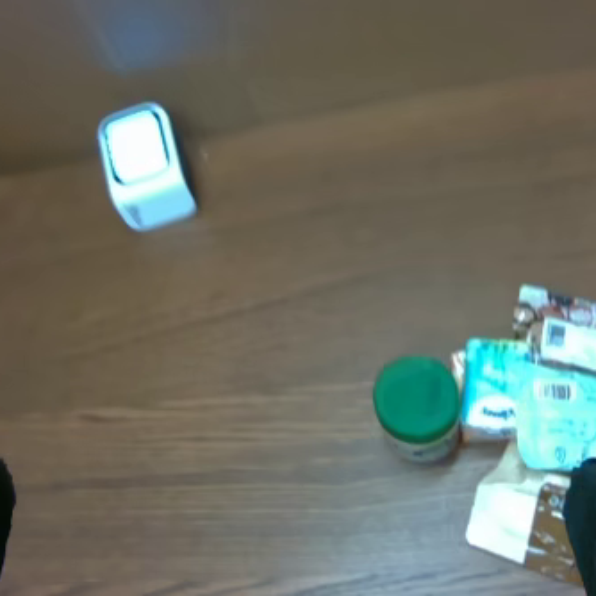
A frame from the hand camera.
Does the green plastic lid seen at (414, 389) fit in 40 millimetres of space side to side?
Nope.
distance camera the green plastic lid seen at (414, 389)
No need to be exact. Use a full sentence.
Along the camera's viewing axis, the green plastic lid seen at (414, 389) is 447 millimetres out.
